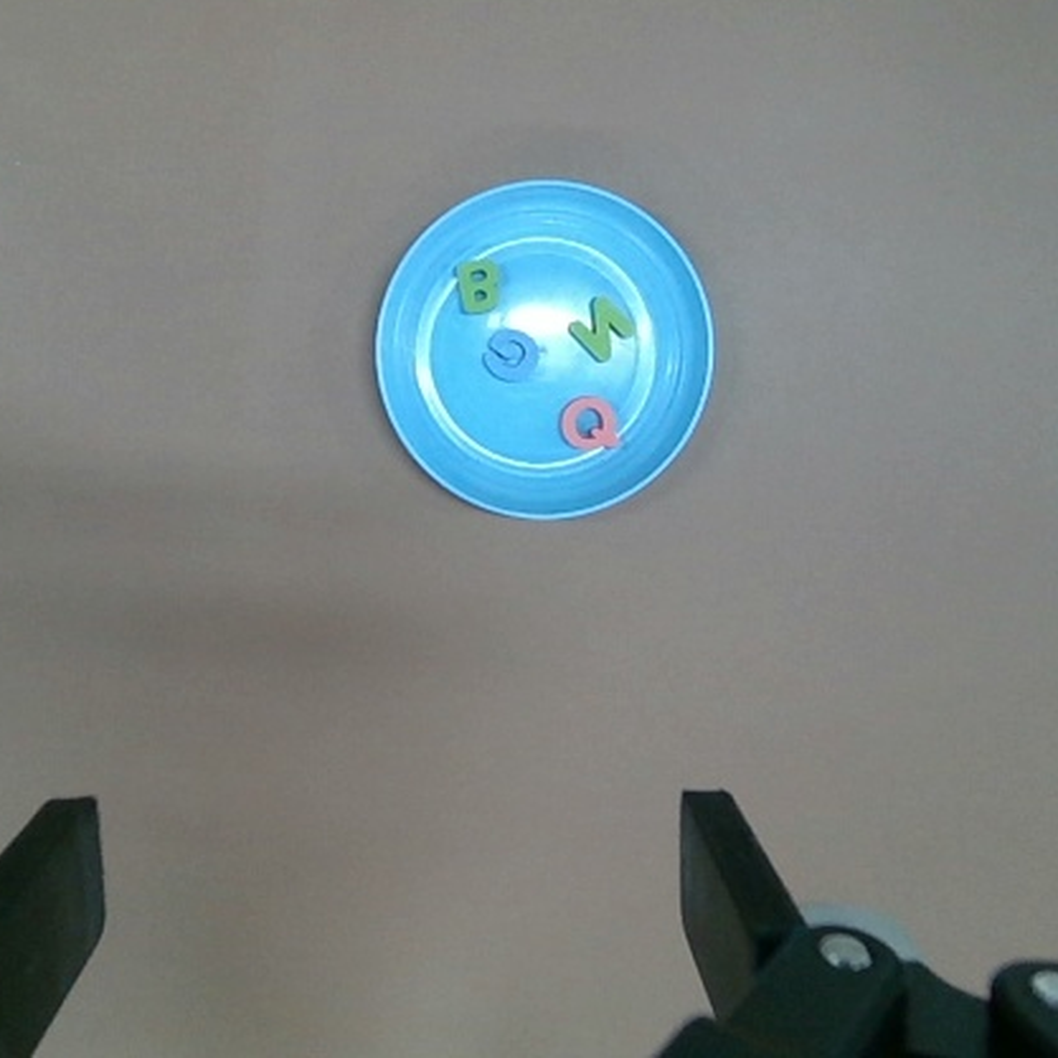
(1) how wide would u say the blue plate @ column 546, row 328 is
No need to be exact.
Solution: 20 cm
